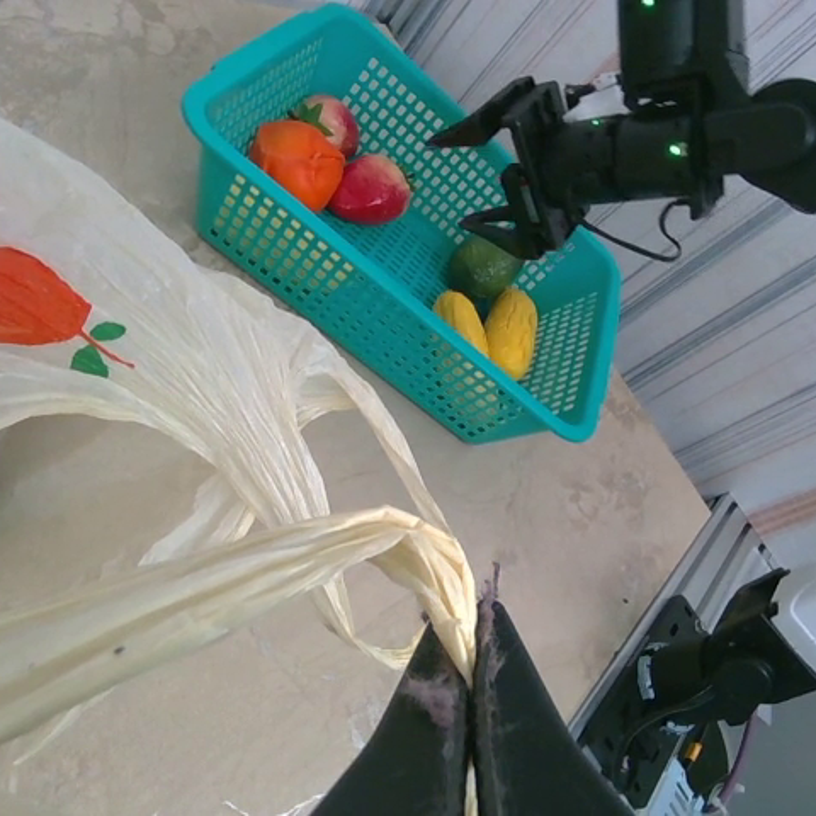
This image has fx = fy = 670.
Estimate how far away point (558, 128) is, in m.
0.448
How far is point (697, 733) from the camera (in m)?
0.564
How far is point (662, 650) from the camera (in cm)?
54.4
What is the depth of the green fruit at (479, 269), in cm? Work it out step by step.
Actual span ≈ 5.8 cm
Edges: (452, 256), (508, 284)
Span in pixels = √((508 - 452)² + (284 - 256)²) = 63 px
Depth = focal length · actual span / span in pixels = 670 · 5.8 / 63 = 61.7 cm
